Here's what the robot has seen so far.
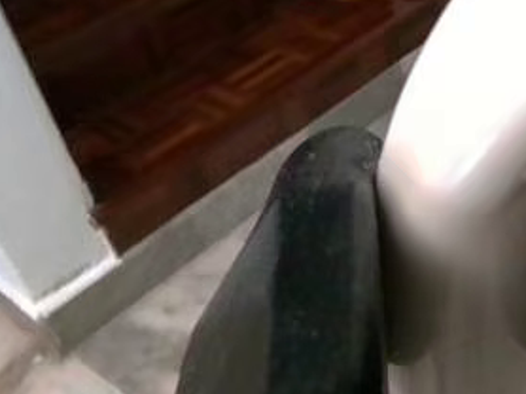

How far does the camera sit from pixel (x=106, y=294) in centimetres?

approx. 123.8 cm

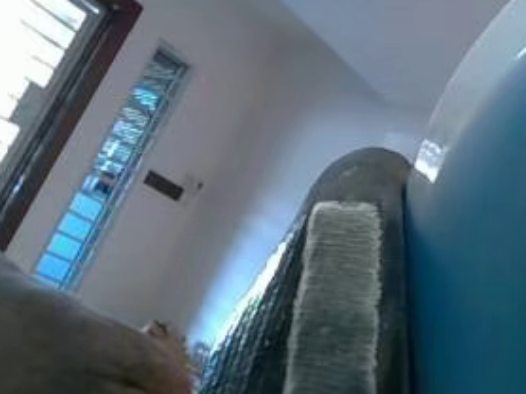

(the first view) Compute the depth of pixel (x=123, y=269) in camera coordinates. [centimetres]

approx. 124.4 cm

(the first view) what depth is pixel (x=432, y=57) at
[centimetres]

approx. 6.9 cm

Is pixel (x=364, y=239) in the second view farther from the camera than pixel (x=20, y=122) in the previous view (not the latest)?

no

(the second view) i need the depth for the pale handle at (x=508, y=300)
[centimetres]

approx. 7.4 cm

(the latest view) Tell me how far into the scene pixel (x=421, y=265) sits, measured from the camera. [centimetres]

approx. 7.6 cm

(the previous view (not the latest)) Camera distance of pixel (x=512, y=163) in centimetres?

approx. 6.1 cm

